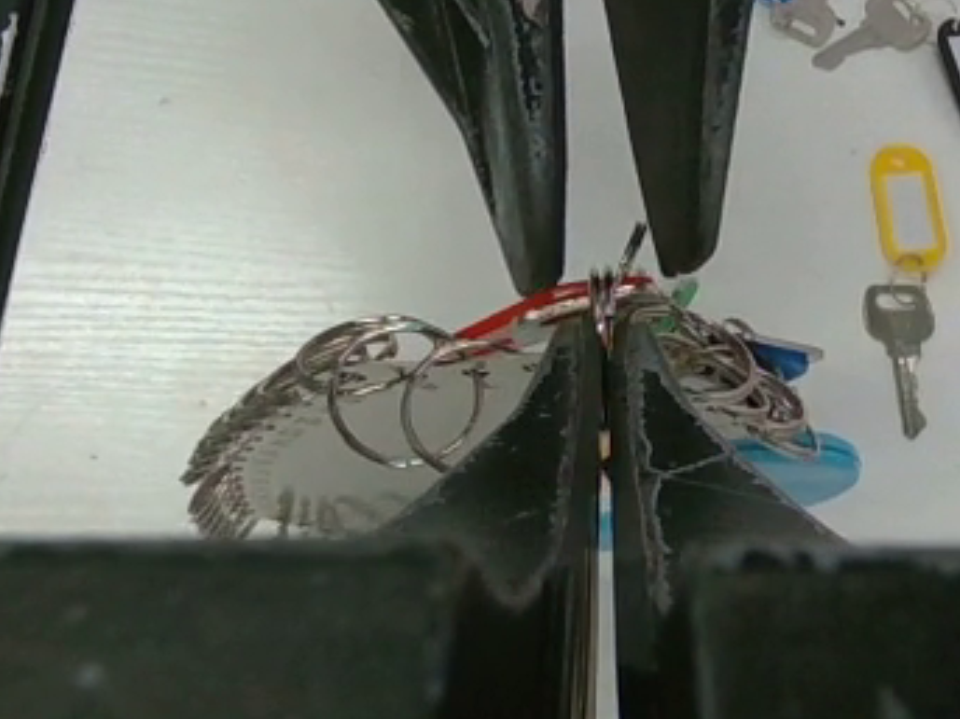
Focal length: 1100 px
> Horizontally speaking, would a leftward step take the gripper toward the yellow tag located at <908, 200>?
No
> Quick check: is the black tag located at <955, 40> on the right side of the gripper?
Yes
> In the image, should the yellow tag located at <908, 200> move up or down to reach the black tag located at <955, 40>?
up
